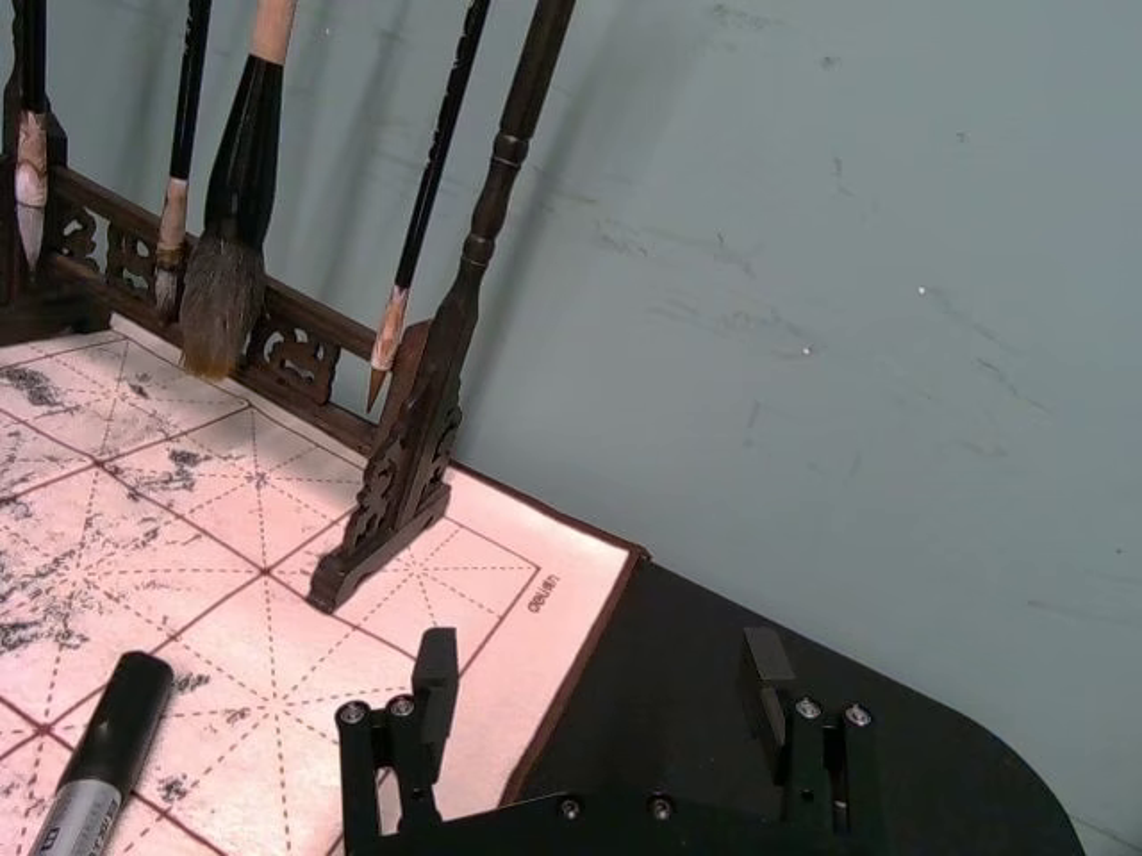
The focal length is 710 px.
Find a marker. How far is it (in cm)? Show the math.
Location: (99, 757)
Edges: (75, 748), (139, 777)
Size in pixels = sqrt((139 - 75)^2 + (777 - 748)^2) = 70 px
True size: about 2.0 cm
Distance from the camera = focal length * true size / size in pixels = 710 * 2.0 / 70 = 20.3 cm
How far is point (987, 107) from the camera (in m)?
0.32
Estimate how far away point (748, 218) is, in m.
0.36
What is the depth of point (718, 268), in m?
0.38
